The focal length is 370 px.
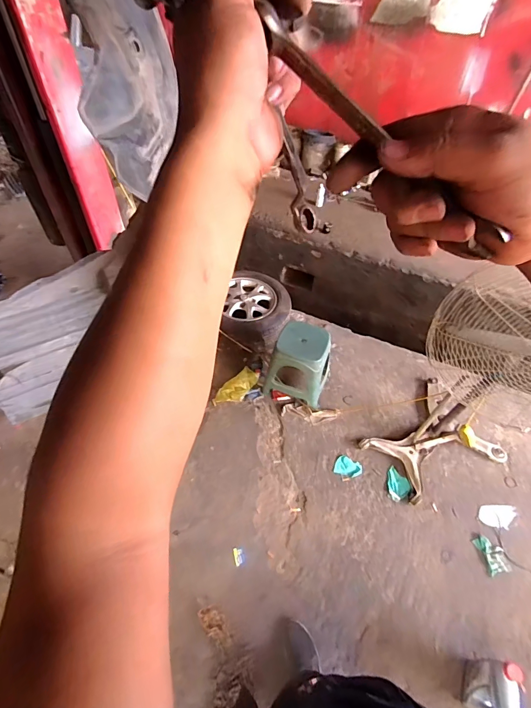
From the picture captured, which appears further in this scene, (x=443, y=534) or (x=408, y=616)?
(x=443, y=534)

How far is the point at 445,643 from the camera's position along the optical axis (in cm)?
132.4

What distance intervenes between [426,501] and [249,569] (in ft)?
2.692

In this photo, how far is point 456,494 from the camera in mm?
1674

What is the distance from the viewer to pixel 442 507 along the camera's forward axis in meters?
1.624

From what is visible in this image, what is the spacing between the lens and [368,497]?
164.0cm

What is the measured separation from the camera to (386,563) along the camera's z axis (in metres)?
1.475

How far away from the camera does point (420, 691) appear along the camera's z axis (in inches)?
48.80

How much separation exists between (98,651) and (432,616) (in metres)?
1.622

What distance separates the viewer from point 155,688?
0.187 meters

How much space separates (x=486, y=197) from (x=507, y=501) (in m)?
1.901

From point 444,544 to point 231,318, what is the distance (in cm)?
147.2

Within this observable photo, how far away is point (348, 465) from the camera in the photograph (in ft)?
5.630

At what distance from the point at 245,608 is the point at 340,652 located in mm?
360

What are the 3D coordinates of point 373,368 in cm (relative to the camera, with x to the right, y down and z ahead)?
(60.7, 8.3, 208.0)

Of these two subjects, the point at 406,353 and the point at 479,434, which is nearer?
the point at 479,434

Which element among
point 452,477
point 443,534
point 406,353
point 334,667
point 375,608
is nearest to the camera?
point 334,667

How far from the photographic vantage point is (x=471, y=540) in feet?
5.041

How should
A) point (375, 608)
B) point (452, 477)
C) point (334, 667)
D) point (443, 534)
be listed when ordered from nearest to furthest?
point (334, 667) < point (375, 608) < point (443, 534) < point (452, 477)

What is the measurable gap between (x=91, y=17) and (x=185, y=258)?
0.411 meters

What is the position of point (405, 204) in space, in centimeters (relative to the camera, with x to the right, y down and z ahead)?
(9.1, -9.8, 24.2)

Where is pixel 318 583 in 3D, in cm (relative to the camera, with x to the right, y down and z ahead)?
(20.7, 89.0, 143.1)
